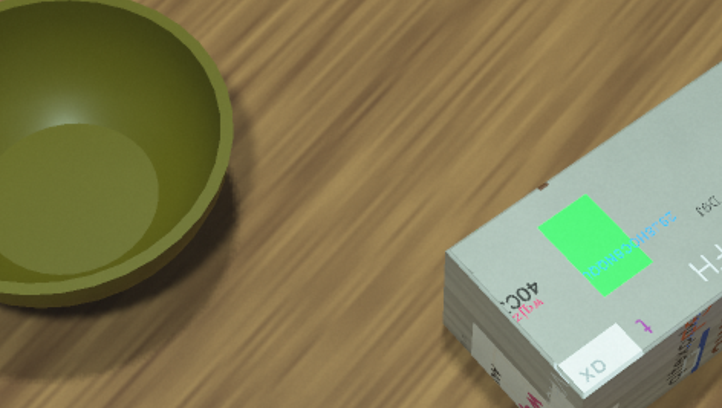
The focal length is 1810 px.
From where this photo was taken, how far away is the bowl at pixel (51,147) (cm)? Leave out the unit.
45.4
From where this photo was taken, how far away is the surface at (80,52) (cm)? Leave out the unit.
45.4
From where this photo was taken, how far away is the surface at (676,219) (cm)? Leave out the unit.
40.2
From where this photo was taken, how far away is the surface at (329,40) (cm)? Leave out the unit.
47.5
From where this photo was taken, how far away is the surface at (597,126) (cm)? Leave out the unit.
45.9
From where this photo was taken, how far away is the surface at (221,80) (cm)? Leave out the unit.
43.0
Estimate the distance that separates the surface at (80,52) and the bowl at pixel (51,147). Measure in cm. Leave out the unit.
2.5
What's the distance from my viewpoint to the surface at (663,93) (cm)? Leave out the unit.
46.3
